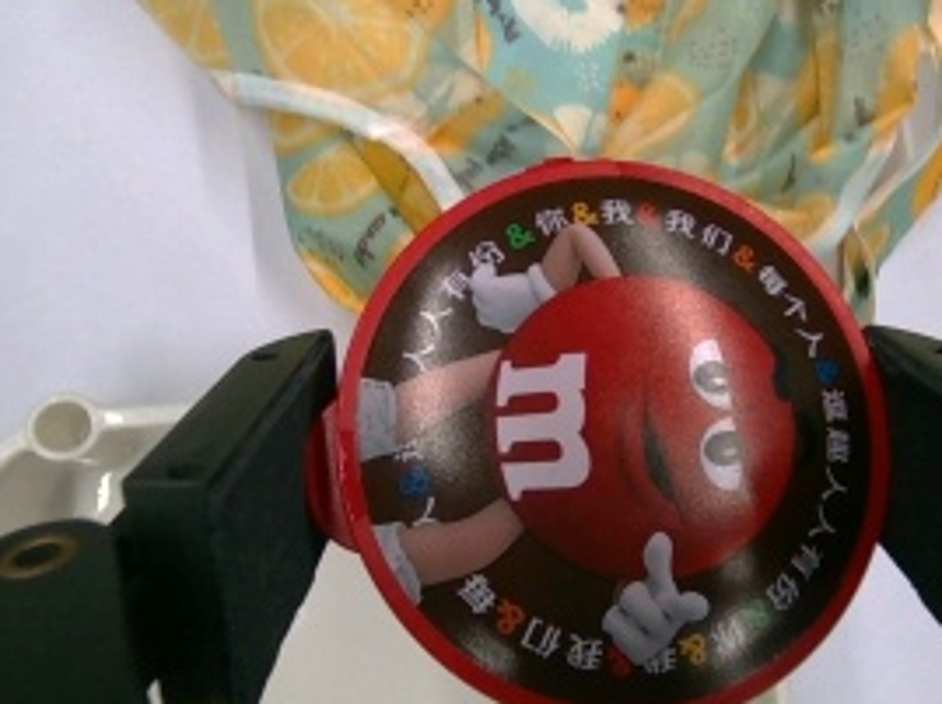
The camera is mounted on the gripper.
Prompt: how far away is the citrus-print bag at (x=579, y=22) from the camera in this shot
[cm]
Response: It's 27.3 cm away.

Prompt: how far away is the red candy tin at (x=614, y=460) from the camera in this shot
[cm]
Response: It's 8.3 cm away.

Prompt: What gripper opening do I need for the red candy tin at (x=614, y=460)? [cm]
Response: Just about 6.2 cm.

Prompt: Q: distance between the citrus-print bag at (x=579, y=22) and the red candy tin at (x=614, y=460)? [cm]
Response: roughly 22.6 cm

